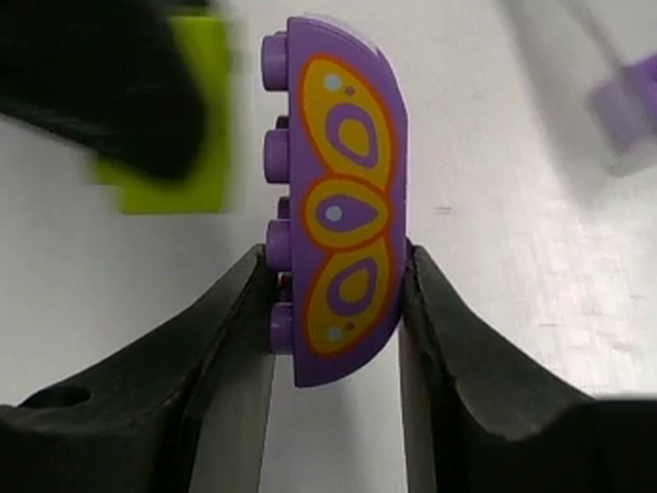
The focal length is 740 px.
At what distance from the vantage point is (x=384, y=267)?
12.6 centimetres

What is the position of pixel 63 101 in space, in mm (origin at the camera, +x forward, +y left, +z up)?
(106, 38, 21)

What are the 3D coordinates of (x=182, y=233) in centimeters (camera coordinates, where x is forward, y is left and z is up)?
(30.1, 5.8, 0.6)

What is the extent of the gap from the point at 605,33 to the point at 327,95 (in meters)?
0.210

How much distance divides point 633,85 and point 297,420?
0.176 m

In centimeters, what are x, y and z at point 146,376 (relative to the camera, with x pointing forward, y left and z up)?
(8.6, 2.0, -1.4)

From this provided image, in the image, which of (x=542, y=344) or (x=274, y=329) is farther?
(x=542, y=344)

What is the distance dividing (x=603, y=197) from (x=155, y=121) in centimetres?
21.4

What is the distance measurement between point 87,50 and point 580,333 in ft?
0.724

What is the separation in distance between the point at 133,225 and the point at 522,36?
0.577 feet

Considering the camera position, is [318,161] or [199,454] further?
[318,161]

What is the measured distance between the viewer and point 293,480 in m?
0.283

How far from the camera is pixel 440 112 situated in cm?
29.3

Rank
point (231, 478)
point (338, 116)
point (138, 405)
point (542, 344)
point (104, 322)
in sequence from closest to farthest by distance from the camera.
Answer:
point (138, 405) → point (231, 478) → point (338, 116) → point (542, 344) → point (104, 322)

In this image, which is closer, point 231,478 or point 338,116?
point 231,478

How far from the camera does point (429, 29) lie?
298mm

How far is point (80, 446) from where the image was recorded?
1.87 inches

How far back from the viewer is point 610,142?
28.0 cm

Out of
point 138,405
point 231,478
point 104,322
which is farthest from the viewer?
point 104,322

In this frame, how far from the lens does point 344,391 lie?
284 millimetres

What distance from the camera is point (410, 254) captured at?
138mm

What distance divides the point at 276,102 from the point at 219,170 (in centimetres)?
18.6

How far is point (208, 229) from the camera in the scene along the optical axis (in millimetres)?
300
